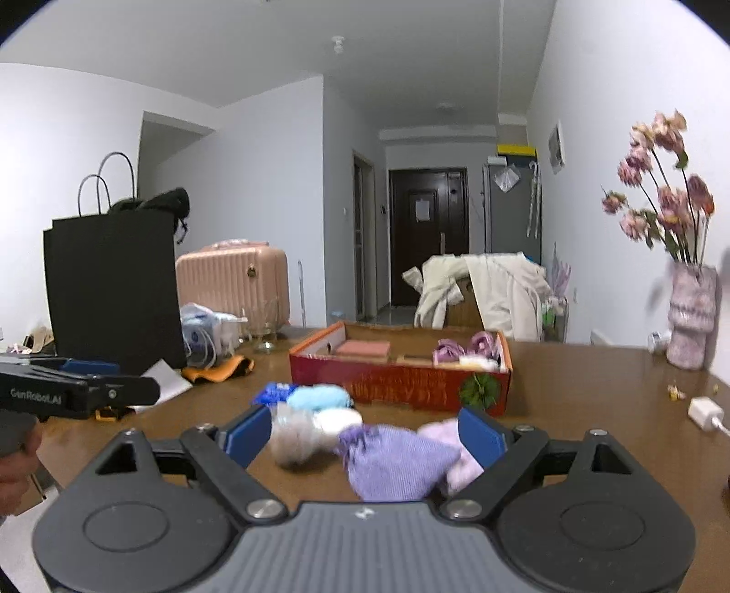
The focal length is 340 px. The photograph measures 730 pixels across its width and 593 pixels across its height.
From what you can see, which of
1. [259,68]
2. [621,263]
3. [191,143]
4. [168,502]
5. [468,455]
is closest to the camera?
[168,502]

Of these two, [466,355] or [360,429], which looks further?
[466,355]

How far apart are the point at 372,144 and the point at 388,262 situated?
1.784m

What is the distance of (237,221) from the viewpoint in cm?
318.8

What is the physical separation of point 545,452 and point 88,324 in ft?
1.994

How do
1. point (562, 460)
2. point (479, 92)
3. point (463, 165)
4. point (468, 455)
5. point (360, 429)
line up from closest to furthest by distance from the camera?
1. point (562, 460)
2. point (468, 455)
3. point (360, 429)
4. point (479, 92)
5. point (463, 165)

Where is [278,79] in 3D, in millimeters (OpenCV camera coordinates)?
(-852, -2445, 2560)

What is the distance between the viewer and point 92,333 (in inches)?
16.74

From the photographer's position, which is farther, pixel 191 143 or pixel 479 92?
pixel 191 143

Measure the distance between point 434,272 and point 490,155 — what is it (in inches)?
154.58

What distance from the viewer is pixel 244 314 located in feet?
2.593

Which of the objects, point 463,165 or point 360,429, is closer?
point 360,429

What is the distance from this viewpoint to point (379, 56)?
2252 millimetres

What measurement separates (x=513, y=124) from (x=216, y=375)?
398.1cm

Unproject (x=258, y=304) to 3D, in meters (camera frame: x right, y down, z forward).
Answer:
(-0.266, -0.064, 0.807)

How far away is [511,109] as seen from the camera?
2.912 meters

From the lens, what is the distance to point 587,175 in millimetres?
1382

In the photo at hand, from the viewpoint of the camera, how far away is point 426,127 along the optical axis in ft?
13.496

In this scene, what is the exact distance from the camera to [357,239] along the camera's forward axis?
399.8 cm

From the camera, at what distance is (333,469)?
341 mm

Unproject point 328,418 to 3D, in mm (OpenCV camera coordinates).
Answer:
(-44, 103, 384)

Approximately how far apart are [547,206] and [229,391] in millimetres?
2863

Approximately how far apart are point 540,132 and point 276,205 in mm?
2567
